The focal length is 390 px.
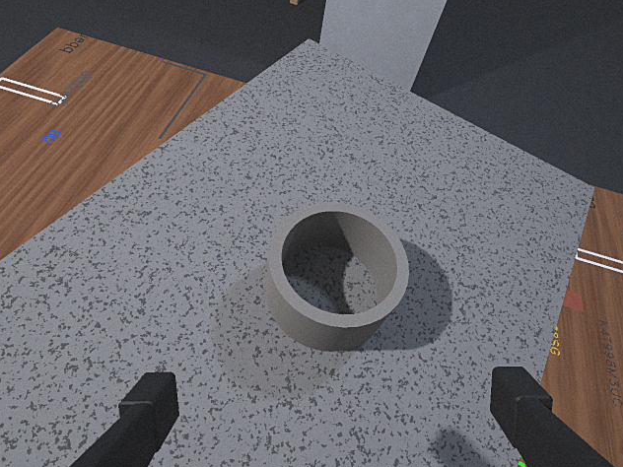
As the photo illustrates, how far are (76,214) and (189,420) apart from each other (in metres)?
0.175

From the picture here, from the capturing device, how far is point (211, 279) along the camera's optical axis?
28.5 centimetres

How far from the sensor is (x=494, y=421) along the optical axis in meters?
0.257

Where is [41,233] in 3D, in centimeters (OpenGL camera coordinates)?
(-19.4, 0.0, -28.8)

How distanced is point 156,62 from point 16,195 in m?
0.192

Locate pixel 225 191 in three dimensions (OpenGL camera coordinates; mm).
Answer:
(-72, 35, -330)

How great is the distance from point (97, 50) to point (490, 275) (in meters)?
0.435

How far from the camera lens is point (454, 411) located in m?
0.257

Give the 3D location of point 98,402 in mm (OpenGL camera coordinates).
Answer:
(-125, -99, -234)

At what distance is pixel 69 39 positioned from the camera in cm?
40.8

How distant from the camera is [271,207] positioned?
0.327 meters

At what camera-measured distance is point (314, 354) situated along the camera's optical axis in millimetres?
266

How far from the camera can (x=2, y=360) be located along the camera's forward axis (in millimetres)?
240

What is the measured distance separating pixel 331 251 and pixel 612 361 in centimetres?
22.9

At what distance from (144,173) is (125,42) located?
4.850ft

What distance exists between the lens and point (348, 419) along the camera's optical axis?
246 mm

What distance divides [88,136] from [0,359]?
189 millimetres

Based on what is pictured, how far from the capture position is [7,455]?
0.215m
